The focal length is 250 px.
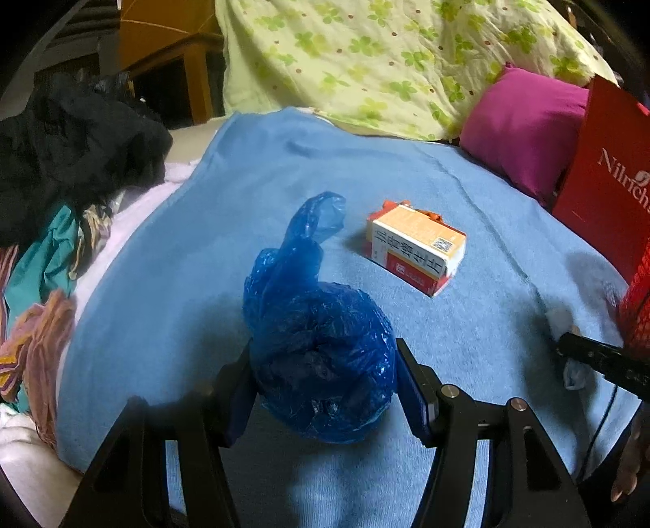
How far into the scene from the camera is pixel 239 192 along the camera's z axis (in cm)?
36.7

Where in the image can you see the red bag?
(605, 179)

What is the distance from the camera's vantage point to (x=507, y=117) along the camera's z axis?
0.360 metres

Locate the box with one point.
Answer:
(417, 250)

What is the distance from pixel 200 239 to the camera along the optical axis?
282 millimetres

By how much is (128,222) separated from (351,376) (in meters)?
0.489

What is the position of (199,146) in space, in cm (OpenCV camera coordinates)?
(-32.9, -35.0, 53.2)

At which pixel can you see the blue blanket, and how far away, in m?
(203,244), 0.274 m

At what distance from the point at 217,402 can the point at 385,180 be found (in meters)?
0.386

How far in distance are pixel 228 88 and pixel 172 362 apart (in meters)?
1.048

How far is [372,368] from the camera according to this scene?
0.087 metres

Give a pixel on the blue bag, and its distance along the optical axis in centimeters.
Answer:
(321, 358), 8.7 centimeters

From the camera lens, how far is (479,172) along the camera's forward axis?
0.434m

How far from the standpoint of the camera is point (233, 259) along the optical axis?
25.2cm

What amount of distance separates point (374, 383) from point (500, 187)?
495mm

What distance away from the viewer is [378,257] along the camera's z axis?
233mm

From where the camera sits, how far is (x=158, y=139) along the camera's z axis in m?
0.446

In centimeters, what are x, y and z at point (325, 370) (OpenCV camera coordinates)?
(0.0, 3.3, 8.6)

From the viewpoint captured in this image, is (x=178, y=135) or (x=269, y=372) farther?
(x=178, y=135)

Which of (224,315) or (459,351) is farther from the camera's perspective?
(224,315)

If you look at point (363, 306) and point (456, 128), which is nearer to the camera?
point (363, 306)
